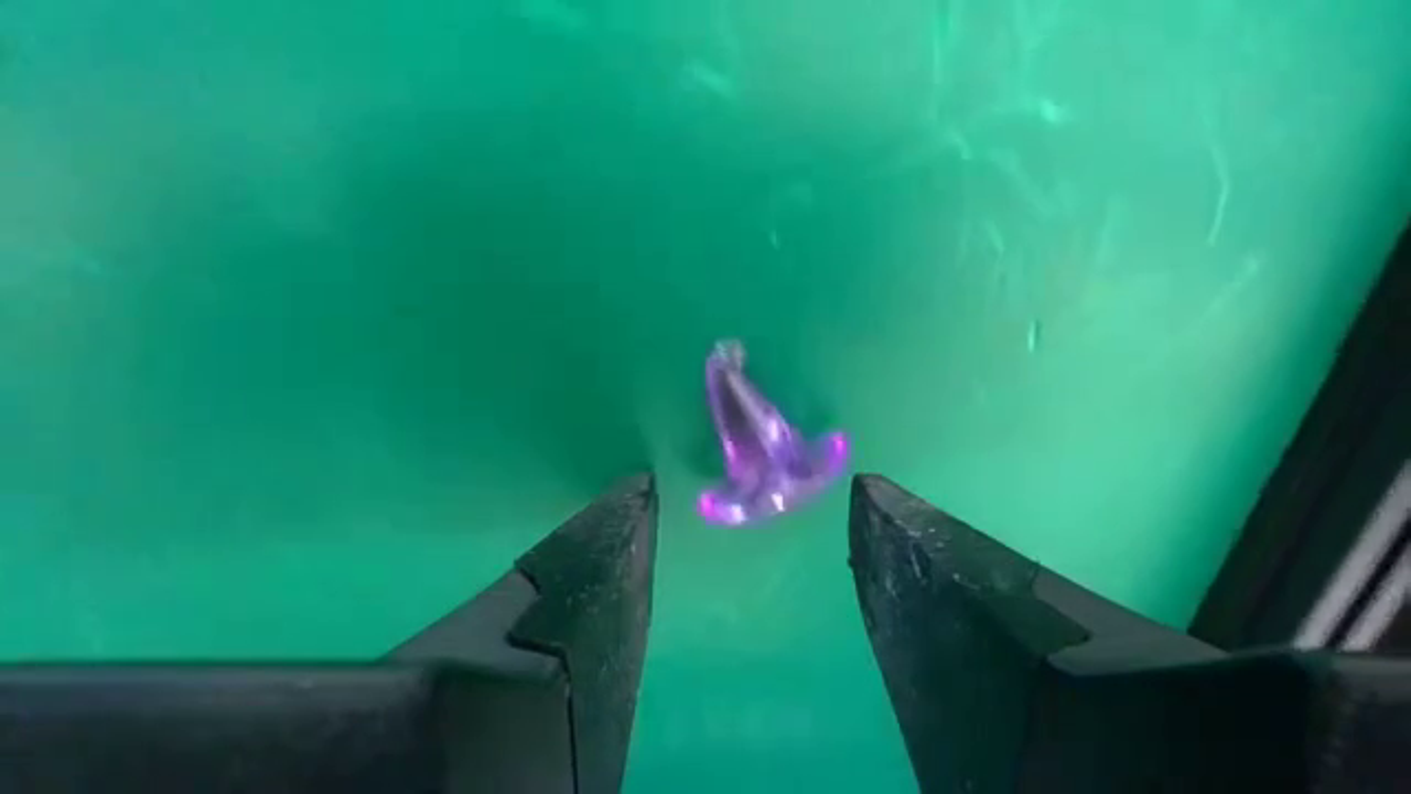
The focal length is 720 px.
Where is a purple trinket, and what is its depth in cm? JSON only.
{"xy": [761, 442], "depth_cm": 10.9}
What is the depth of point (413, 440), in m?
0.100
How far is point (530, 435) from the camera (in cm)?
10.3
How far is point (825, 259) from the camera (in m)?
0.099
